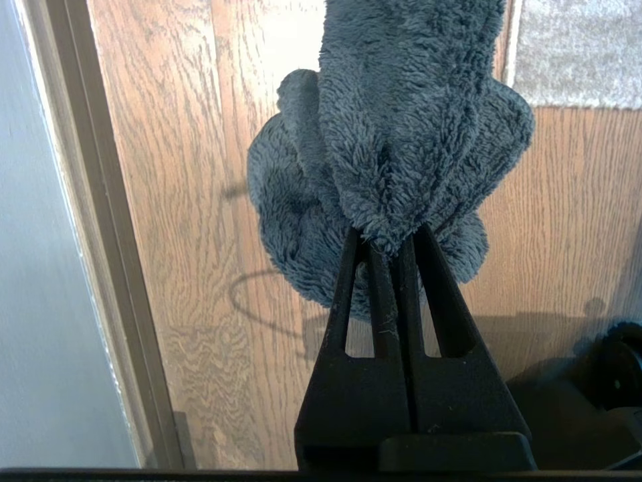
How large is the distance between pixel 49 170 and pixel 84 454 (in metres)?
0.294

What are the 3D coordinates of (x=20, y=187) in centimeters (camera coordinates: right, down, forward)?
(-24.3, -4.4, 37.1)

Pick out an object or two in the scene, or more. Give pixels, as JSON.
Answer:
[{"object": "dark grey fluffy cloth", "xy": [398, 120]}]

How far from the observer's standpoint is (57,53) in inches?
15.36

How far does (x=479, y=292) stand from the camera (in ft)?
1.701

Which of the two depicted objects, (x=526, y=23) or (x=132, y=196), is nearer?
(x=526, y=23)

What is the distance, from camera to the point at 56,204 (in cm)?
41.4

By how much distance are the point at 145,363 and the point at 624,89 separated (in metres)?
0.617

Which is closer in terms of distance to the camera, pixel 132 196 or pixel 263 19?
pixel 263 19

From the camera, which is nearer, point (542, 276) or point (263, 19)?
point (263, 19)

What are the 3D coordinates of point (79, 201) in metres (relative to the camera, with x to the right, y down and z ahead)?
(-0.231, -0.038, 0.433)

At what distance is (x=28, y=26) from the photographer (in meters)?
0.371

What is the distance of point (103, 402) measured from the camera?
498 millimetres

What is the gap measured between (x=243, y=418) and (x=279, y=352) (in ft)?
0.423

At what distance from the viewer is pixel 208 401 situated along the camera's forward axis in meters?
0.616

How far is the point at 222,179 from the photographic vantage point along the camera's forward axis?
1.601 feet

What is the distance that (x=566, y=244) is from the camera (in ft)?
1.594

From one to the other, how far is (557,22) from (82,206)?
485mm
